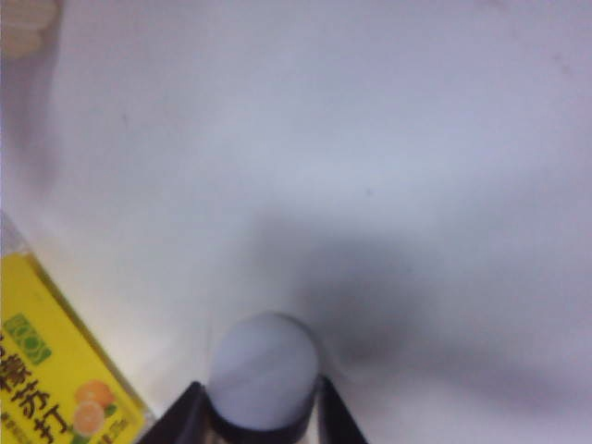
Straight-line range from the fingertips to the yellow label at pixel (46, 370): 97 mm.
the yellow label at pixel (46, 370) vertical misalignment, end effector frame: Down 37 mm.
